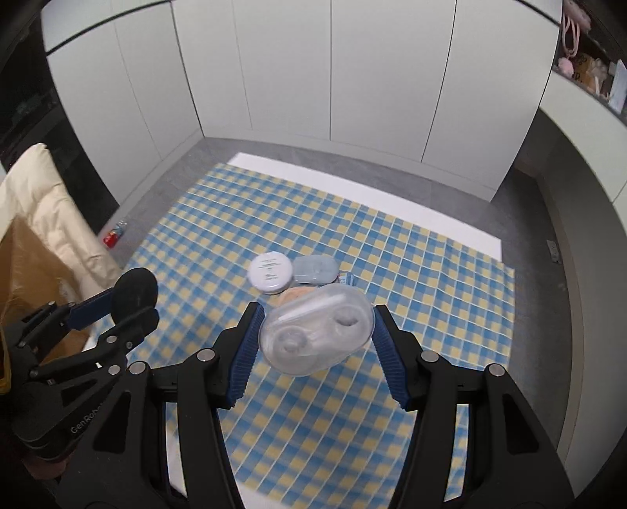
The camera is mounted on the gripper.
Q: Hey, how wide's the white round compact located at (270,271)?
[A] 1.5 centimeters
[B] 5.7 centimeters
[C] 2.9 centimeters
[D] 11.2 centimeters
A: [B] 5.7 centimeters
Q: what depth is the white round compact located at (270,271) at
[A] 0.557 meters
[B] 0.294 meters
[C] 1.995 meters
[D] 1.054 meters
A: [B] 0.294 meters
